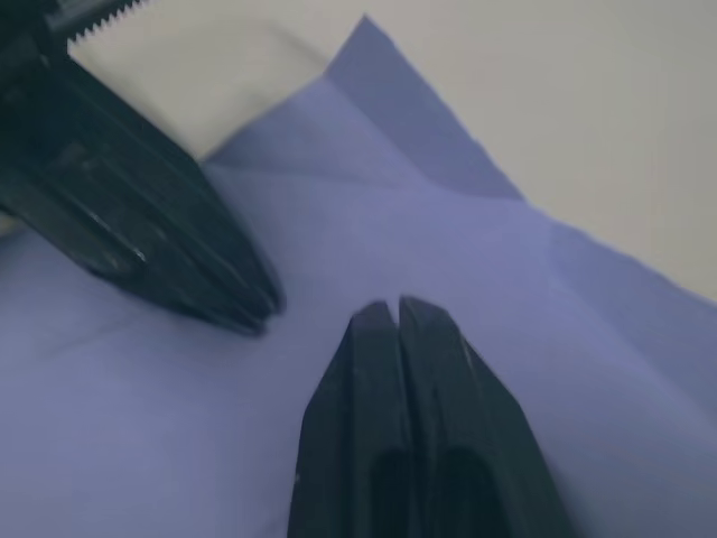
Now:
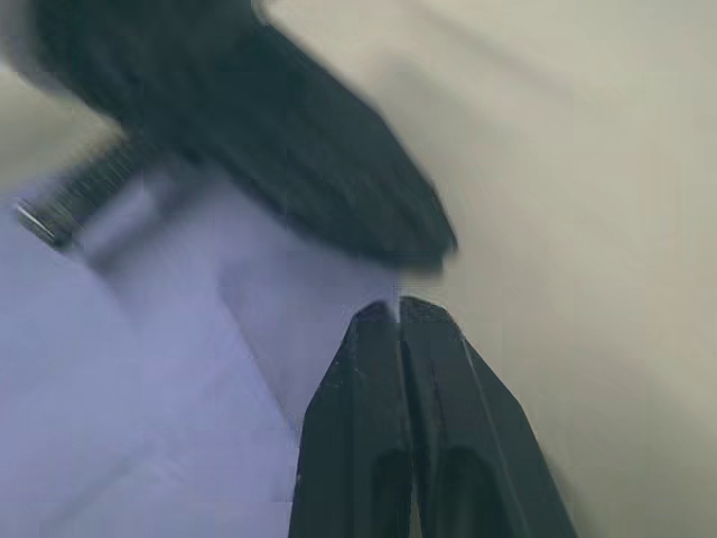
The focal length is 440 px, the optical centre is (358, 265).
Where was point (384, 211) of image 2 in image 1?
moved
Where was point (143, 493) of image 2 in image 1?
out of view
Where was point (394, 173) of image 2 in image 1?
moved
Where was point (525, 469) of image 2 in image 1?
on the gripper
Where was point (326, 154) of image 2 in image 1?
moved
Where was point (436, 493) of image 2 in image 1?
on the gripper
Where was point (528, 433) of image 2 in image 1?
on the gripper
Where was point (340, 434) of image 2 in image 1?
on the gripper
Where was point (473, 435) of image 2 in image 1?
on the gripper
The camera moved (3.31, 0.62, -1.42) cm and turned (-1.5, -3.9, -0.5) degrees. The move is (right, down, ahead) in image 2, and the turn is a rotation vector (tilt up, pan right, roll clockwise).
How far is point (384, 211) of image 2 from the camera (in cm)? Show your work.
In image 1: it moved, so can't triangulate
Depth ~ 10.4 cm
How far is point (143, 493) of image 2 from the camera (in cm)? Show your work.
In image 1: out of view, so can't triangulate
Depth ~ 9.3 cm
